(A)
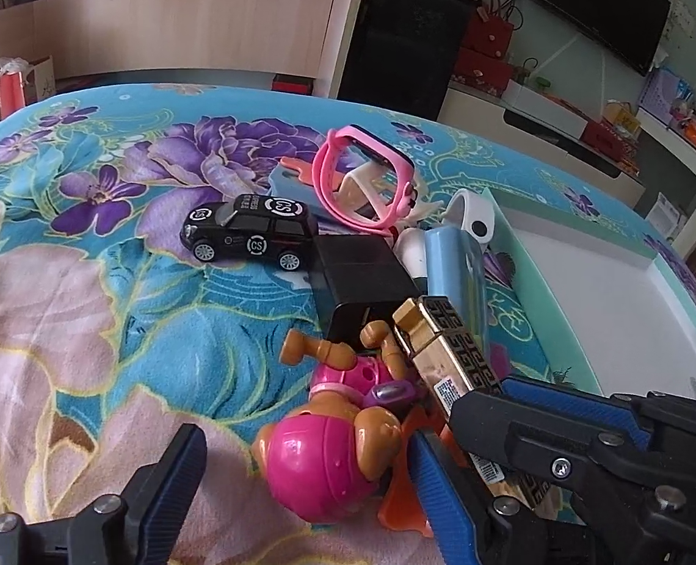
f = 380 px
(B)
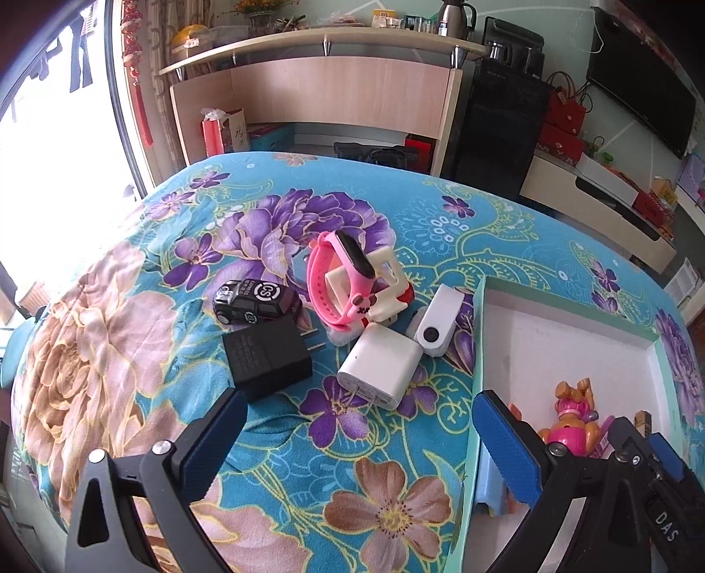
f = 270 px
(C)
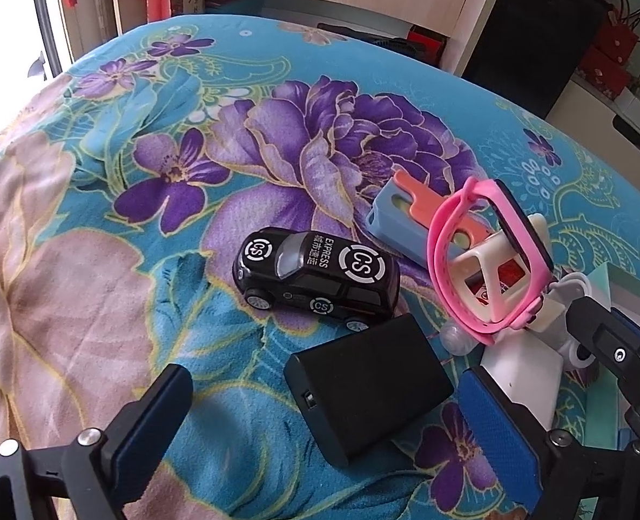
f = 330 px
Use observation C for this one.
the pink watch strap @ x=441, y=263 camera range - 135 mm.
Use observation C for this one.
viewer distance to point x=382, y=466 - 113 mm.
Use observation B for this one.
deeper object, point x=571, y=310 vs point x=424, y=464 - Point x=571, y=310.
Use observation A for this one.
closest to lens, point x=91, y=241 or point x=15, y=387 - Point x=15, y=387.
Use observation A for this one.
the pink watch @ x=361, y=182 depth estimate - 197 mm.
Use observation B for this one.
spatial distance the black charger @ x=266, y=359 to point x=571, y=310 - 272 mm.
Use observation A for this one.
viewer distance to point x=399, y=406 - 120 mm.
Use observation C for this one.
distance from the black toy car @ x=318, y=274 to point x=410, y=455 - 85 mm.
